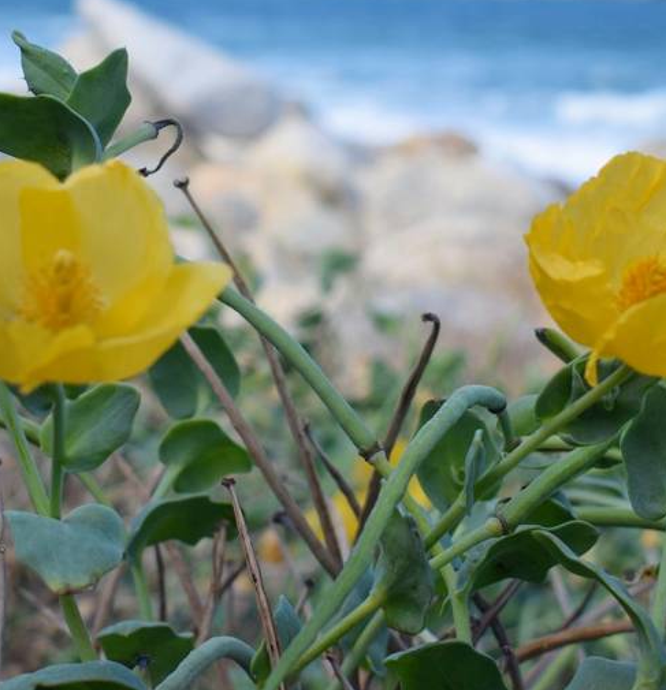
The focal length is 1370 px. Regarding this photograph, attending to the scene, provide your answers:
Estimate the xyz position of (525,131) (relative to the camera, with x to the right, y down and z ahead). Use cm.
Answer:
(186, -206, 1317)

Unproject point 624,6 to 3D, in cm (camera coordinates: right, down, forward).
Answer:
(677, -788, 3159)

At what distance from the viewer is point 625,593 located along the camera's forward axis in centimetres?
30

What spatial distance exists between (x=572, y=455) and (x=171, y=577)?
3.25ft

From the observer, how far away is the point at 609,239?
1.15ft

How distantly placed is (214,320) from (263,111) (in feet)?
27.0

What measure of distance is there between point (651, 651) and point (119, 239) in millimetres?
146

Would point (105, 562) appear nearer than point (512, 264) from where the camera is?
Yes

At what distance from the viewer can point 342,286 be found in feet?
9.68

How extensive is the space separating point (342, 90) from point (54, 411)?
16.8m

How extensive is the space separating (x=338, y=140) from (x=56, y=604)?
9.03 meters

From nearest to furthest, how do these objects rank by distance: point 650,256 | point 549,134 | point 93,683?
point 93,683 < point 650,256 < point 549,134

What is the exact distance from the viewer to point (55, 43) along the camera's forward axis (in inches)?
675

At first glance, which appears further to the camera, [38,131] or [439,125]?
[439,125]

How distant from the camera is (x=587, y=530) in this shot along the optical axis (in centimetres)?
36

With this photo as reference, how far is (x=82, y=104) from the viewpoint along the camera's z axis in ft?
1.15

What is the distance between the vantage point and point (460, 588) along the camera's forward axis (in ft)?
1.19

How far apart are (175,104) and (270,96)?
63 centimetres

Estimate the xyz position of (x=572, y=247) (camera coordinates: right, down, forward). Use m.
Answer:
(0.06, -0.02, 0.34)

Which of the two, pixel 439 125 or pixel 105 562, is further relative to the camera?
pixel 439 125

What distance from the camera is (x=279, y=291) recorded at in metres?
2.43

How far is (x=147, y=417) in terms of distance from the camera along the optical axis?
50.9 inches

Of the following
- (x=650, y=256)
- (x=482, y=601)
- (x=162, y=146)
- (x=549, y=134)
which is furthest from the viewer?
(x=549, y=134)
